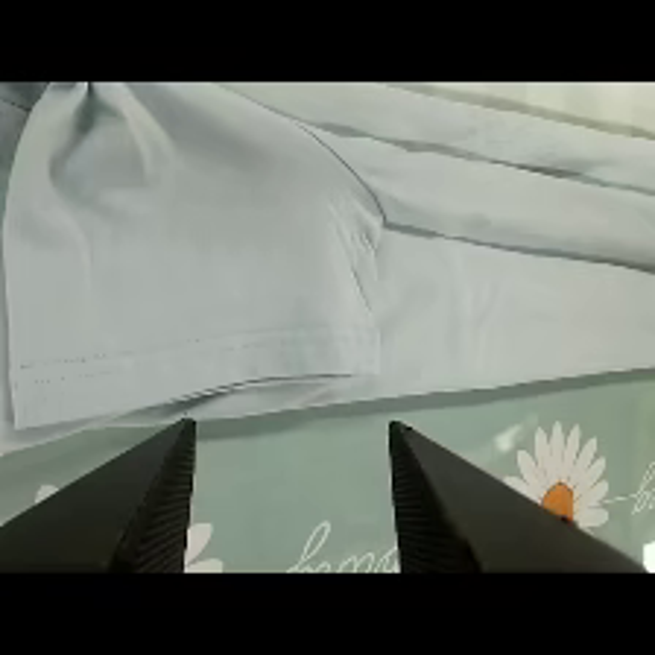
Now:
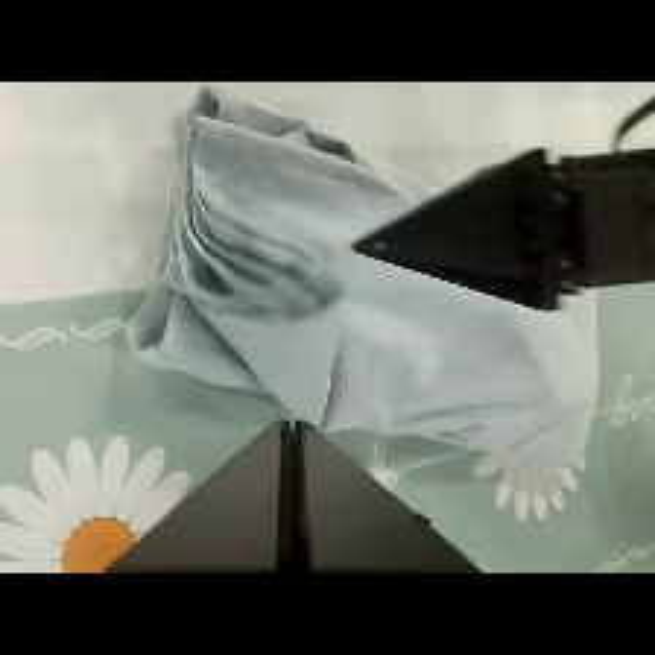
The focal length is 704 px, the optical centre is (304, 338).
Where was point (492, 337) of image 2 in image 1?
[542, 406]
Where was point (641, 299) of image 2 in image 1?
out of view
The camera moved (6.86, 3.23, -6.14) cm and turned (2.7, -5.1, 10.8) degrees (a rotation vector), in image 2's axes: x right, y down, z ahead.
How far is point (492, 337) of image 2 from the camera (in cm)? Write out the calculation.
Same point in image 1: (542, 406)
Lens distortion: small
Without the rotation = (542, 406) rotated by (-2.7, 5.1, -10.8) degrees = (627, 389)
Disparity in x = 627 - 492 = 135 px
Pixels from centre = 627 - 304 = 323 px
Depth = (focal length * move right - pixels from centre * move ahead) / disparity = (704 * 6.86 - 323 * (-6.14)) / 135 = (4829.44 - (-1983.22)) / 135 = 6812.66 / 135 = 50.5 cm
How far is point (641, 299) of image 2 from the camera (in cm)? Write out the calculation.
Same point in image 1: out of view, so can't triangulate
Estimated depth ~ 59.1 cm
